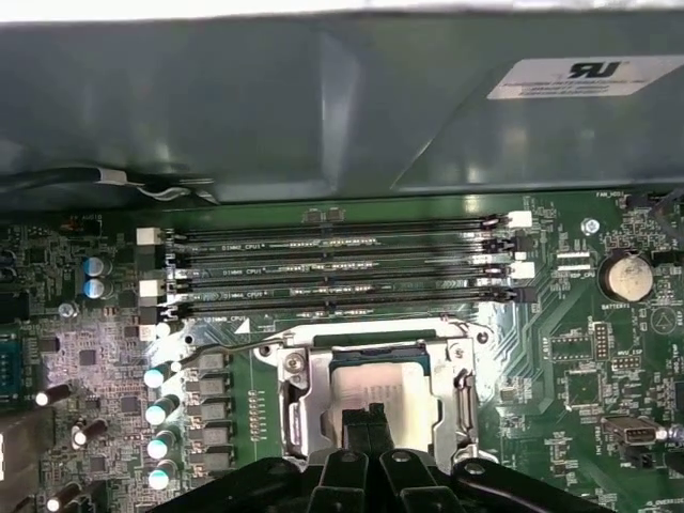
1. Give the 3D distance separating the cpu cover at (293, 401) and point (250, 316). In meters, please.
0.040
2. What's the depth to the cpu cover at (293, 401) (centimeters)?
18.0
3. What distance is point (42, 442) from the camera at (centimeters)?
17.2
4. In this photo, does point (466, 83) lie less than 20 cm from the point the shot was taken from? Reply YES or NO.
YES.
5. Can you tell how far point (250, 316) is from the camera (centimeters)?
18.1
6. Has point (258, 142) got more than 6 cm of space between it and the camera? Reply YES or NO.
YES.
